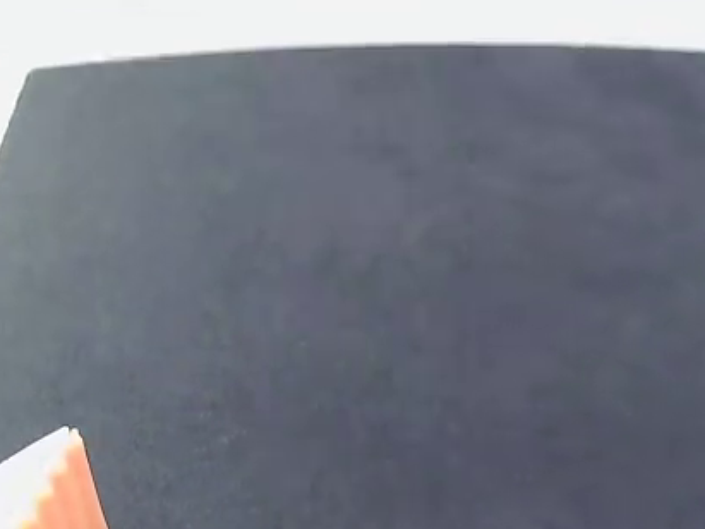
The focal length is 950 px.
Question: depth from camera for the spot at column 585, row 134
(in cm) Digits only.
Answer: 68

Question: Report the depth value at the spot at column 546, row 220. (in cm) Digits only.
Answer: 60

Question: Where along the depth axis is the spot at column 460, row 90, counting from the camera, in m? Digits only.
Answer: 0.72

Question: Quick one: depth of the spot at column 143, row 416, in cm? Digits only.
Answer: 47

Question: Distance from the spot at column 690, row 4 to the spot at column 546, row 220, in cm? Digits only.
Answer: 46

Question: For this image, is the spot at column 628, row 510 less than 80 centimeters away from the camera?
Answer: Yes

